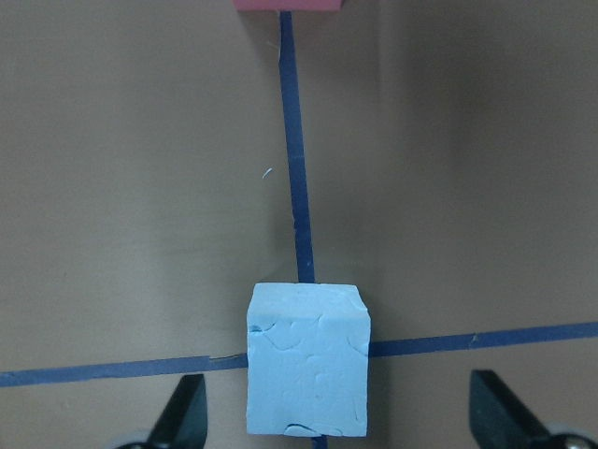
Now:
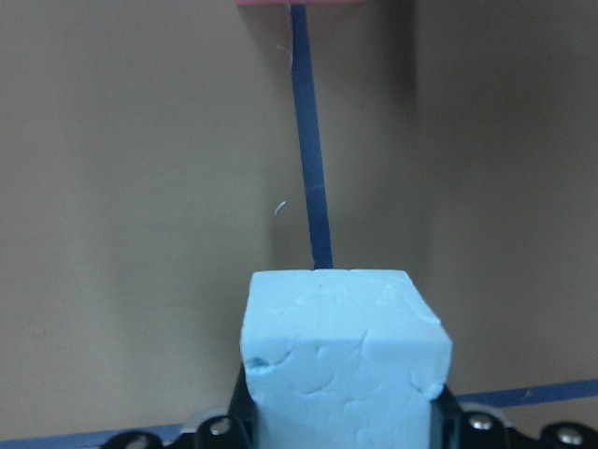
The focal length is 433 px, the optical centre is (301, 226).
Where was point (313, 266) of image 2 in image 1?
[293, 223]
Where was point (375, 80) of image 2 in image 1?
[346, 72]
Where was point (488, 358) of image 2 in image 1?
[439, 307]
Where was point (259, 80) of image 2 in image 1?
[253, 70]
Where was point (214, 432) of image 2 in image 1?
on the gripper
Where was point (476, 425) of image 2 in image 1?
on the gripper
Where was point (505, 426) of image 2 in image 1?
on the gripper
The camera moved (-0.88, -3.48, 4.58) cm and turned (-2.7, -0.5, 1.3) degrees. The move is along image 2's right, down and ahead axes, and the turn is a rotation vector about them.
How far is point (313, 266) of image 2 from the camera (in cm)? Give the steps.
Same point in image 1: (293, 223)
Lens distortion: small
With the camera's turn undone = (293, 223) rotated by (2.7, 0.5, -1.3) degrees = (296, 203)
Parallax in y = 203 - 266 = -63 px
Pixels from centre = 203 - 226 = -23 px
Depth = (focal length * move down - pixels from centre * move ahead) / parallax = (433 * (-3.48) - (-23) * 4.58) / (-63) = (-1506.84 - (-105.34)) / (-63) = -1401.5 / (-63) = 22.2 cm
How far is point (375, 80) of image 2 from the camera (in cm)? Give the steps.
Same point in image 1: (346, 72)
Lens distortion: small
With the camera's turn undone = (346, 72) rotated by (2.7, 0.5, -1.3) degrees = (347, 47)
Parallax in y = 47 - 80 = -33 px
Pixels from centre = 47 - 226 = -179 px
Depth = (focal length * move down - pixels from centre * move ahead) / parallax = (433 * (-3.48) - (-179) * 4.58) / (-33) = (-1506.84 - (-819.82)) / (-33) = -687.02 / (-33) = 20.8 cm
